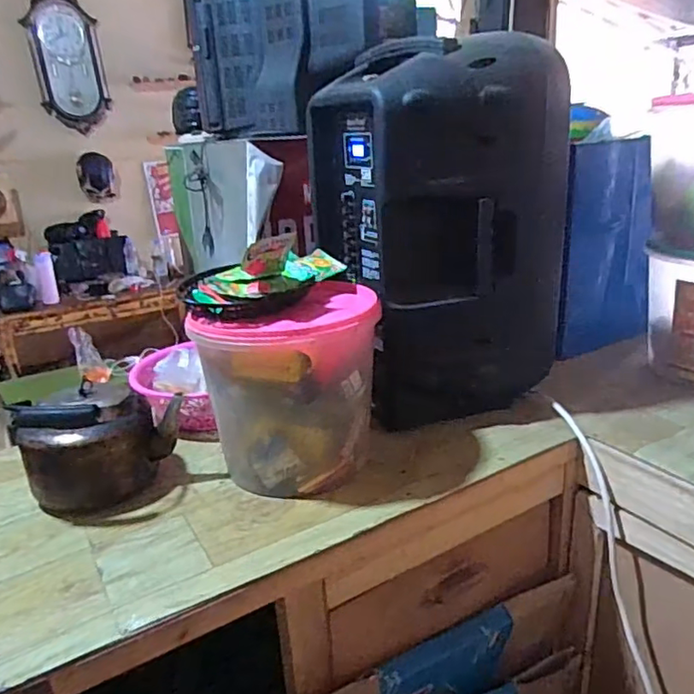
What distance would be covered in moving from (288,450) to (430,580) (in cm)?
26.4

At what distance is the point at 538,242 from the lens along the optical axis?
0.884m

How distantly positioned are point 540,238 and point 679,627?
593 millimetres

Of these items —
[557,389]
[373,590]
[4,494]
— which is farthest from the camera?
[557,389]

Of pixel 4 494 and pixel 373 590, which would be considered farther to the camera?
pixel 4 494

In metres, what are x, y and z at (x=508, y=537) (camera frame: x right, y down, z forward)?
(0.239, 0.283, 0.878)

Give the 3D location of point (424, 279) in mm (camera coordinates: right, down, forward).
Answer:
(113, -99, 862)

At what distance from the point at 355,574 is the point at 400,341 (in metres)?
0.334

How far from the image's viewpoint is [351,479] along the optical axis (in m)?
0.809

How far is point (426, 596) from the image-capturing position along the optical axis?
0.806 m

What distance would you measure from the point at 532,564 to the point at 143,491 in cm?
59.9

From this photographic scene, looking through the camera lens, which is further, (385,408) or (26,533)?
(385,408)

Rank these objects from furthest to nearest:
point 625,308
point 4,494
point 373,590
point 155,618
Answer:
point 625,308 > point 4,494 > point 373,590 > point 155,618

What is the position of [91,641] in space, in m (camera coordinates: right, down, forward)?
(-0.250, 0.289, 0.579)

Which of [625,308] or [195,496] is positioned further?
[625,308]

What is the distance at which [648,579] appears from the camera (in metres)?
0.868

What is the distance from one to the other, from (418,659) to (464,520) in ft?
0.660

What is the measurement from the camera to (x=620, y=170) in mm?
1242

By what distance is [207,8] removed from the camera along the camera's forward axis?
1409 millimetres

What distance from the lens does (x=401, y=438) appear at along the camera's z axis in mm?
908

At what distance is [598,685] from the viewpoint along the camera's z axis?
988 millimetres

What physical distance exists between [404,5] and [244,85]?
16.85 inches

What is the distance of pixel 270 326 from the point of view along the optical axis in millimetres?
754
